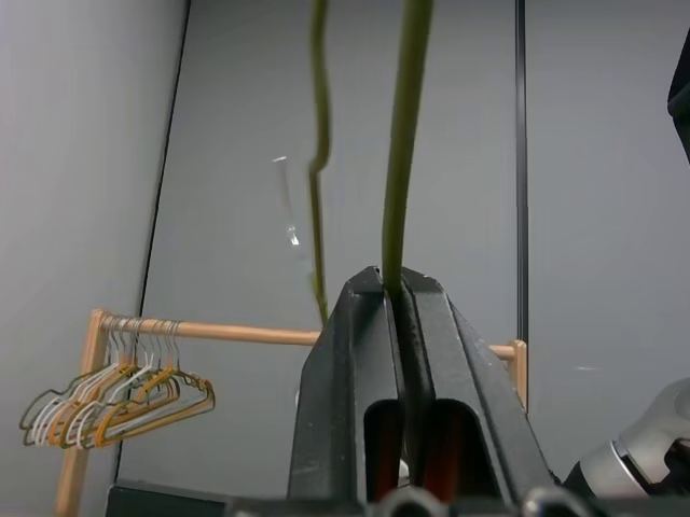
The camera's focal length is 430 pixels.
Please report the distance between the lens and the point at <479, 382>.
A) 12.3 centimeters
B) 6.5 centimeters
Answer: B)
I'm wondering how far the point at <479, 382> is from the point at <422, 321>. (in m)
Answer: 0.013 meters
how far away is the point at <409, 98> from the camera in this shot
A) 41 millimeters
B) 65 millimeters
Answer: B)
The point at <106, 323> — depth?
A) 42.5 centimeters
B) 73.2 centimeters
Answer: B)
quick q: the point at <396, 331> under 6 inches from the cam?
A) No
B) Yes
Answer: B)
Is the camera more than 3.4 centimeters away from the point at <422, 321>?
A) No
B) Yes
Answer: B)
